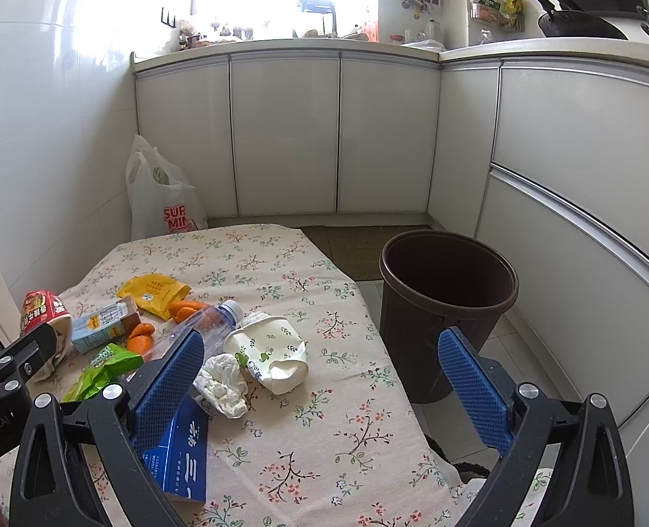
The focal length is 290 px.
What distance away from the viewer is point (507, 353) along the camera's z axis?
635mm

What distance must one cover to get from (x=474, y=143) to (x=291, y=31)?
1.179 meters

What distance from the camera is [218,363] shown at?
286 mm

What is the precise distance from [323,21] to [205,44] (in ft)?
2.051

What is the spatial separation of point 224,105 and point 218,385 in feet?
3.227

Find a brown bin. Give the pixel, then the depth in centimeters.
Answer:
(446, 306), 37.5 centimeters

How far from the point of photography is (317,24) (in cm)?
107.2

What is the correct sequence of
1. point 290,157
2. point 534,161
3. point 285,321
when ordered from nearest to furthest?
point 285,321, point 534,161, point 290,157

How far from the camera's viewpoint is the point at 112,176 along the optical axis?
76.9 cm

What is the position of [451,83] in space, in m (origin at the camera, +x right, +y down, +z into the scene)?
(0.472, -0.660, 0.843)

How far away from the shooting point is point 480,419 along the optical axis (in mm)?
71

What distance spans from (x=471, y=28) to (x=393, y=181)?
0.962 meters

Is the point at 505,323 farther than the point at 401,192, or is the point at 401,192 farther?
the point at 401,192

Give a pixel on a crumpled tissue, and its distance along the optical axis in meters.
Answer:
[222,378], 0.281 meters

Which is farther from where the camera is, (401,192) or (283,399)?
(401,192)

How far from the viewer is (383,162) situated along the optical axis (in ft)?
3.569

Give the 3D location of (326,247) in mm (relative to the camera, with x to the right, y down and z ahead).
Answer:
(6, -60, 1108)

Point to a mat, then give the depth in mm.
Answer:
(360,250), 1098 mm

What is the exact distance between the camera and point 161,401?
7.2cm

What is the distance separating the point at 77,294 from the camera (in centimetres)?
41.2

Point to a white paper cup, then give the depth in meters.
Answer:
(271, 350), 0.317 meters
